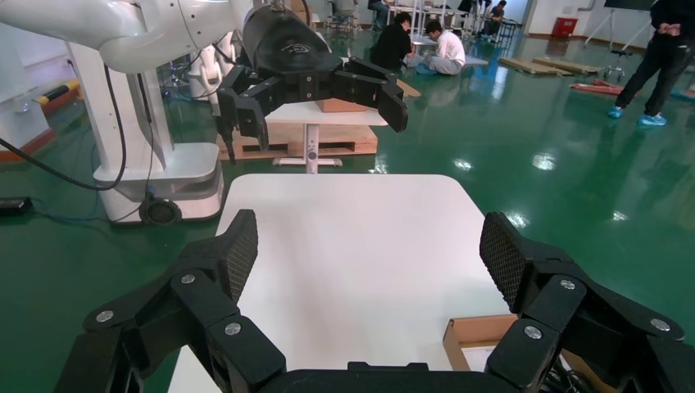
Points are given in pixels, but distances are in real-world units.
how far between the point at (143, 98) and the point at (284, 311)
Close to 1332 mm.

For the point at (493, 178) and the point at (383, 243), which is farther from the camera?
Probably the point at (493, 178).

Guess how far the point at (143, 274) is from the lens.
About 1560 mm from the camera.

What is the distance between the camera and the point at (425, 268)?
636 mm from the camera.

